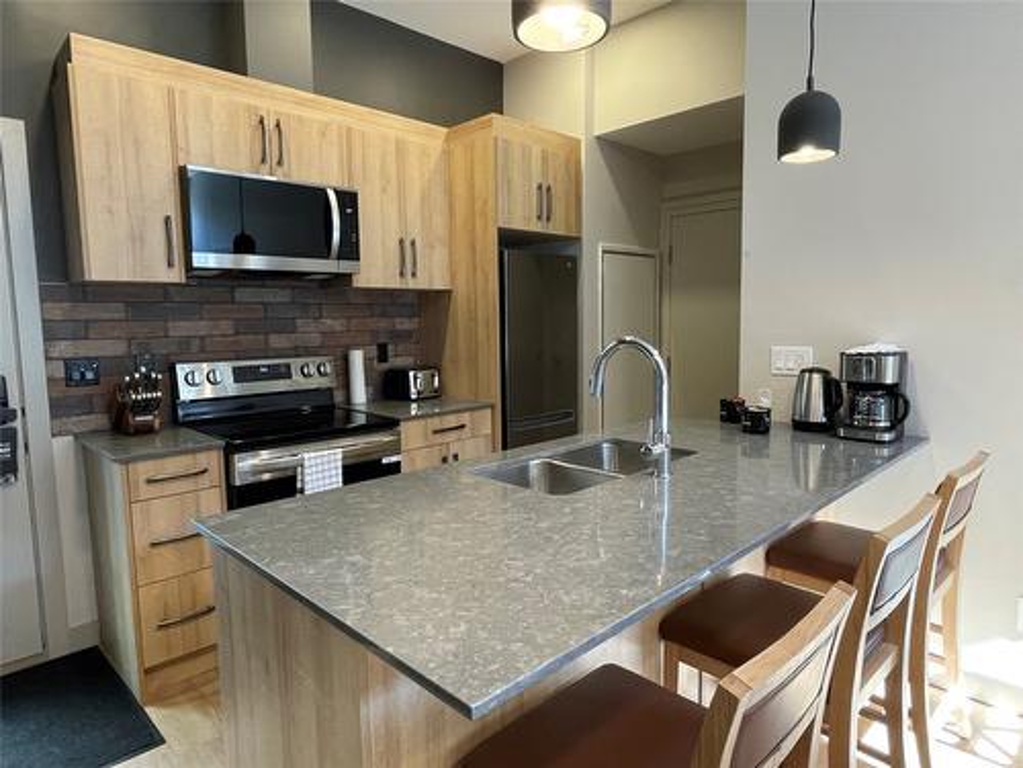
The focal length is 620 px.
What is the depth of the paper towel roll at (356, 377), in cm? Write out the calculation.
Opposite edges: (355, 348), (358, 406)
Real span ≈ 30.8 cm
Span in pixels = √((358 − 355)² + (406 − 348)²) = 58 px
Distance = focal length × real span ÷ span in pixels = 620 × 30.8 ÷ 58 = 329.2 cm
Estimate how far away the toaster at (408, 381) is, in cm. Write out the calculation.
Opposite edges: (381, 384), (440, 384)
Real span ≈ 33.0 cm
Span in pixels = 440 − 381 = 59 px
Distance = focal length × real span ÷ span in pixels = 620 × 33.0 ÷ 59 = 346.8 cm
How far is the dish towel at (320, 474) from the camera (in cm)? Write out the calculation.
Opposite edges: (297, 472), (343, 472)
Real span ≈ 18.6 cm
Span in pixels = 343 − 297 = 46 px
Distance = focal length × real span ÷ span in pixels = 620 × 18.6 ÷ 46 = 250.7 cm
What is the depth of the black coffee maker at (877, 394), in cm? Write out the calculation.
Opposite edges: (873, 345), (873, 442)
Real span ≈ 33.6 cm
Span in pixels = 442 − 345 = 97 px
Distance = focal length × real span ÷ span in pixels = 620 × 33.6 ÷ 97 = 214.8 cm
